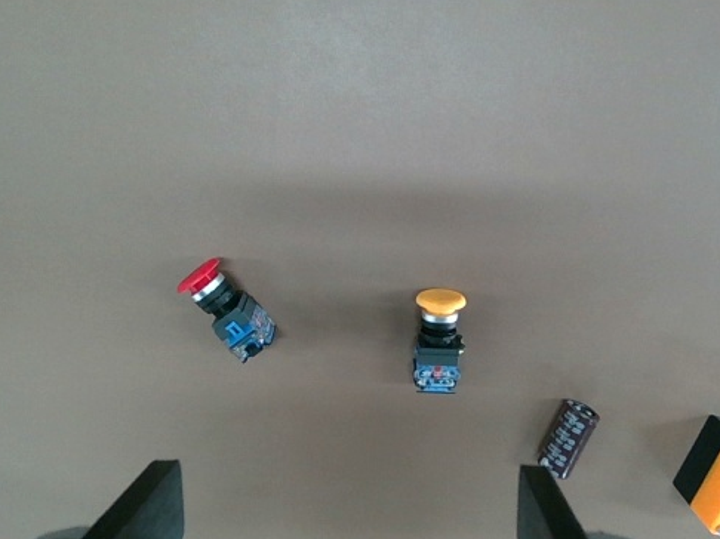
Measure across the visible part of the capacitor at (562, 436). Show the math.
Real size ≈ 3.4 cm
Edge pixels: (547, 429), (584, 447)
Size in the image = √((584 − 547)² + (447 − 429)²) = 41 px
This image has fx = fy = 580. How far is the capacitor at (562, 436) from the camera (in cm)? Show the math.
Depth = focal length × real size ÷ size in the image = 580 × 3.4 ÷ 41 = 48.1 cm
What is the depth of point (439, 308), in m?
0.44
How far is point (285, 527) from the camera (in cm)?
52.4
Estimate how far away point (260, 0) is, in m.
0.41
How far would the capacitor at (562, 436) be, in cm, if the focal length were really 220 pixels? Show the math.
Depth = focal length × real size ÷ size in the image = 220 × 3.4 ÷ 41 = 18.2 cm
